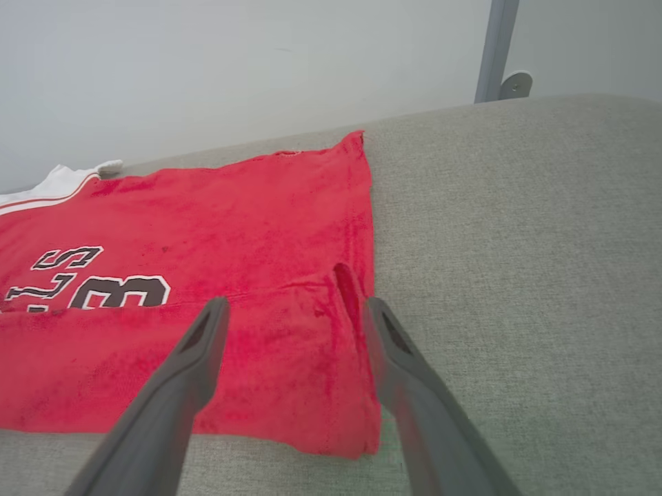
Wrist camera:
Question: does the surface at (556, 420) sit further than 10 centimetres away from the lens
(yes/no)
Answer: Yes.

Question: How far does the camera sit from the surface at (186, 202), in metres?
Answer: Approximately 0.289 metres.

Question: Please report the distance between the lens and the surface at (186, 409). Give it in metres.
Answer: Approximately 0.071 metres.

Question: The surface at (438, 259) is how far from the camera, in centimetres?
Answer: Approximately 22.6 centimetres.

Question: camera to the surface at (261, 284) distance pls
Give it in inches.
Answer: Approximately 8.8 inches.

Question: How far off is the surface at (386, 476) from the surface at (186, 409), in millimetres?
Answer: Approximately 128 millimetres.

